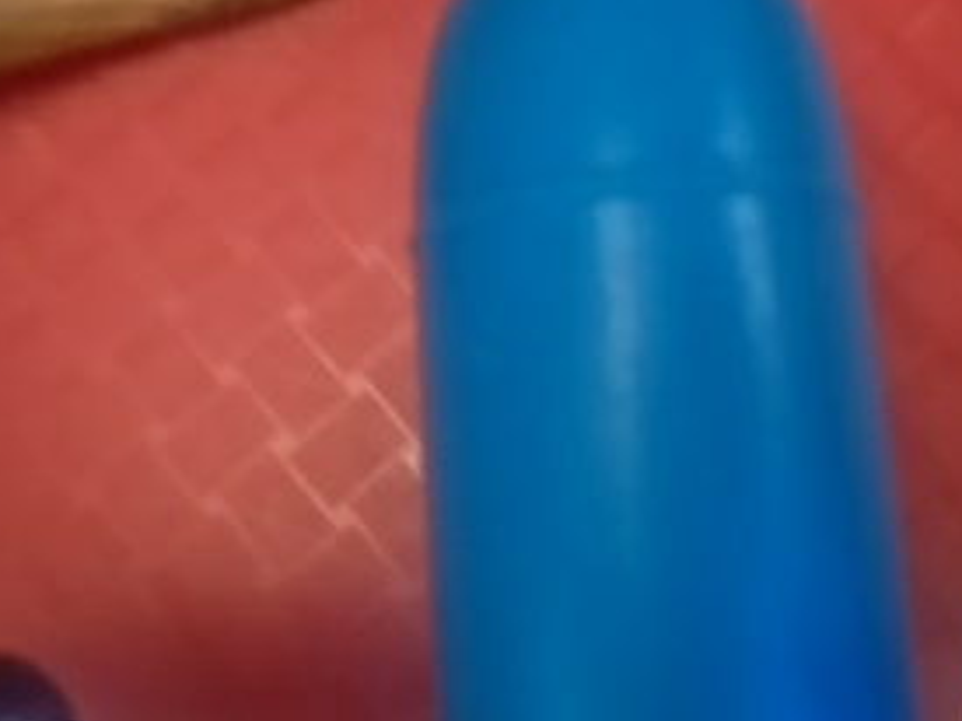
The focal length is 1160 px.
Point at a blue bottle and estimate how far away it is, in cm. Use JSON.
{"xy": [659, 421], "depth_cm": 8.0}
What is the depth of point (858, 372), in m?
0.09
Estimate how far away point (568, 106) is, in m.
0.08
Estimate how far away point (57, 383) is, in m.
0.11
